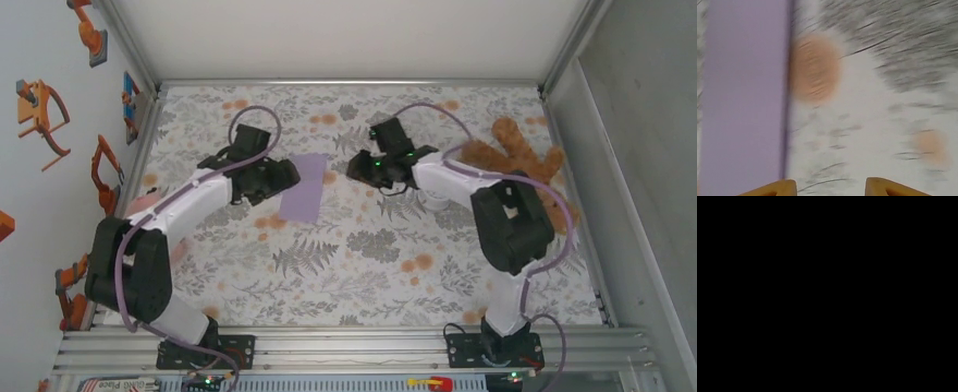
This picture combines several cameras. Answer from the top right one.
| viewer distance to the paper near (746, 83) | 220 mm |
| the paper near (746, 83) left or right of hand | left |
